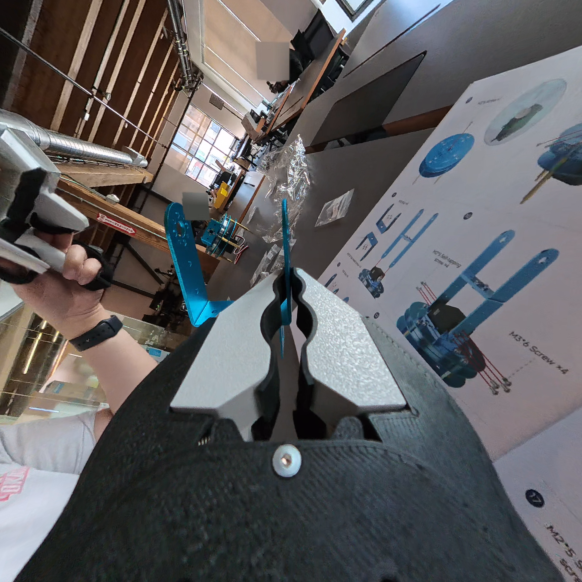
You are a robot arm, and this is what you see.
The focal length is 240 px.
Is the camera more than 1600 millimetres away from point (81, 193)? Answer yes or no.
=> yes
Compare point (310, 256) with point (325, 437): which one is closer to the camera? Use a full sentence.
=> Of point (310, 256) and point (325, 437), the one in front from the camera's view is point (325, 437).
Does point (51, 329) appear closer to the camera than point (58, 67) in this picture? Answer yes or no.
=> no
